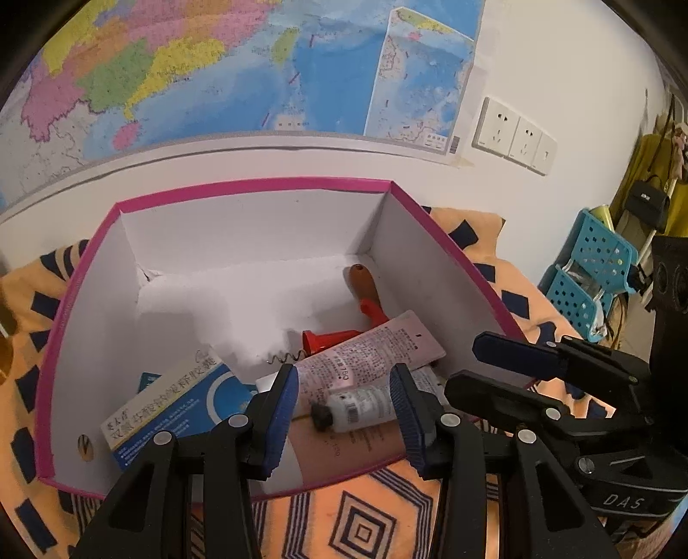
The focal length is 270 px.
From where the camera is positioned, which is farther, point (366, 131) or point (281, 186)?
point (366, 131)

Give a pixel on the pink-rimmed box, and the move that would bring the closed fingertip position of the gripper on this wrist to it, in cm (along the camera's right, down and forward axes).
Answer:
(258, 185), offset (-8.0, -14.4, 8.9)

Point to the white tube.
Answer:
[366,406]

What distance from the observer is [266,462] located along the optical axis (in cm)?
6.6

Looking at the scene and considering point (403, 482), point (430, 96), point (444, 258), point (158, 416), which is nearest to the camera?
point (158, 416)

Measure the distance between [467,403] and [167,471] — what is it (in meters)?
0.11

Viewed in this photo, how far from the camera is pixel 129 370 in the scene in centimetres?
17.3

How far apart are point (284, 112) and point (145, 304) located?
248 mm

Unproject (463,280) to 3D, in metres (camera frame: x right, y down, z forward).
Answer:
(0.092, -0.017, 0.193)

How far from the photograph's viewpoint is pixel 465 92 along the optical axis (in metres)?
0.24

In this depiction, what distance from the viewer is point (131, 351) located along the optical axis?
0.18m

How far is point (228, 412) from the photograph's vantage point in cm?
14.0

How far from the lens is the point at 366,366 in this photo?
176mm

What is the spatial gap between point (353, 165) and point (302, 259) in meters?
0.13

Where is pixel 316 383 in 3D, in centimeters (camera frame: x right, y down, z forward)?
(-1.8, 5.1, 16.0)

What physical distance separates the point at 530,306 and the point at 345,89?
0.40 meters

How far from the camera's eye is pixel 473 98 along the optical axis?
0.25 m

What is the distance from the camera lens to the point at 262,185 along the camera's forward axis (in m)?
0.22
